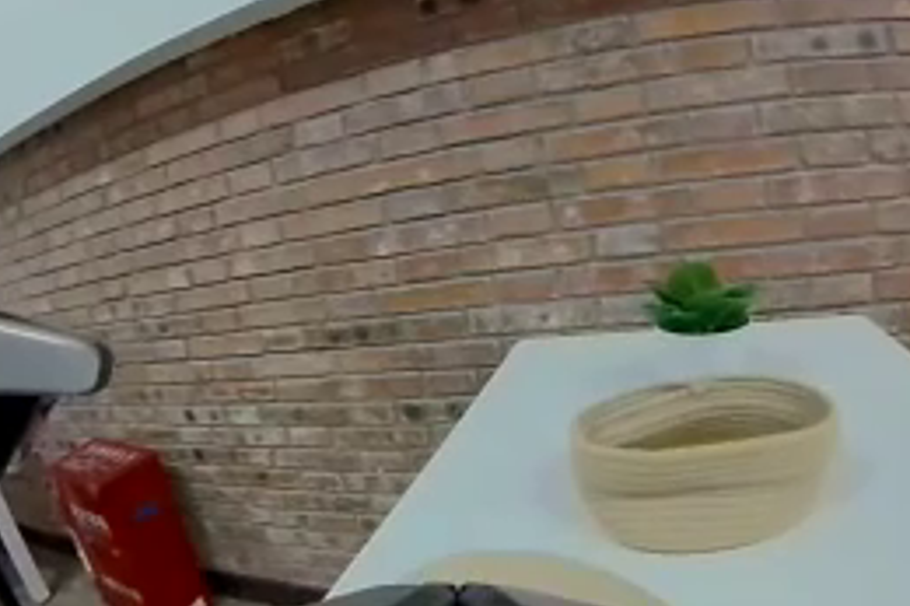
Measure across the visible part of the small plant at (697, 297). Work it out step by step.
True size ≈ 10.9 cm
Endpoints: (652, 297), (750, 297)
Apparent size = 750 - 652 = 98 px
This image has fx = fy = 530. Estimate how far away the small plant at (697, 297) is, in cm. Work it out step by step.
Distance = focal length * true size / apparent size = 530 * 10.9 / 98 = 58.9 cm
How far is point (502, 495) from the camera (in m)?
0.503
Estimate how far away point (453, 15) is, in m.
0.874
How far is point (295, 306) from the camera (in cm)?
113.1
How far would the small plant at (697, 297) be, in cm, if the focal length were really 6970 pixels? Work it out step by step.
Distance = focal length * true size / apparent size = 6970 * 10.9 / 98 = 775.2 cm
